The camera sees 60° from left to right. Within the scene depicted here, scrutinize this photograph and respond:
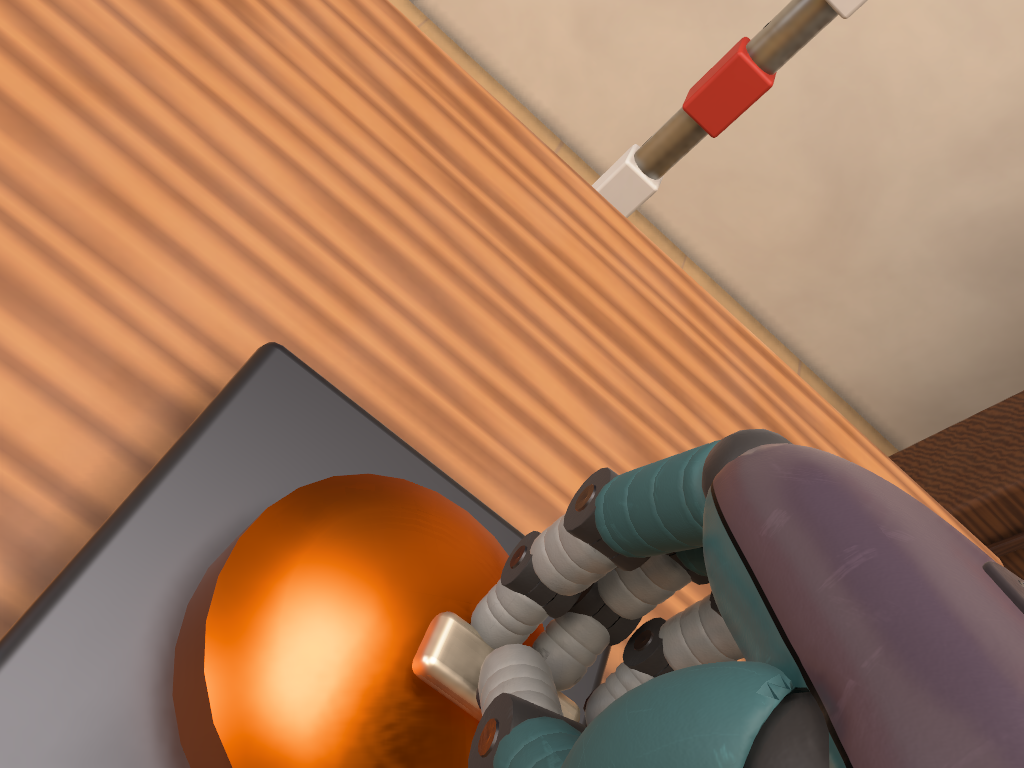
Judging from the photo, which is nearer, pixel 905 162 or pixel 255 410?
pixel 255 410

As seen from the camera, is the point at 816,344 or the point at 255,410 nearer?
the point at 255,410

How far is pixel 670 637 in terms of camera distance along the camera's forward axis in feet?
0.647

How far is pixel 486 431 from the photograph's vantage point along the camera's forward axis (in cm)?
32.4

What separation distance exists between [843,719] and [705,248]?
207.0cm

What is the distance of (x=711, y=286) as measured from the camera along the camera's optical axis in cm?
210.7

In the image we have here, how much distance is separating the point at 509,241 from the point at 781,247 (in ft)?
5.771

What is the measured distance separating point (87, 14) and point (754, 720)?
0.323 meters

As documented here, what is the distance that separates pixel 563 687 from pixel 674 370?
236mm

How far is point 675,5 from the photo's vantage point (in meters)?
1.761

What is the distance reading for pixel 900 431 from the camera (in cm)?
223.0

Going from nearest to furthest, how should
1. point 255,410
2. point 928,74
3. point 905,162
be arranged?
point 255,410 < point 928,74 < point 905,162

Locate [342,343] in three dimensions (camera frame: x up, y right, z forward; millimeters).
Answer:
(14, -59, 304)

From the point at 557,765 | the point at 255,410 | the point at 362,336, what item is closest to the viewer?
the point at 557,765

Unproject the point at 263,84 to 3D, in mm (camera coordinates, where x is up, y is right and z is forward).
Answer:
(117, -97, 345)

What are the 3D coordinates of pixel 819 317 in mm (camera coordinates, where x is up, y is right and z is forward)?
(159, 734, 2099)

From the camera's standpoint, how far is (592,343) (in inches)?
15.32

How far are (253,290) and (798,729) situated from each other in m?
0.242

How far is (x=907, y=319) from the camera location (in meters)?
2.029

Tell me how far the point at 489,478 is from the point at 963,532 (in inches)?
13.39

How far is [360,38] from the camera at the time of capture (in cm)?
39.8

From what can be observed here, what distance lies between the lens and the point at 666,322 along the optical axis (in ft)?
1.422
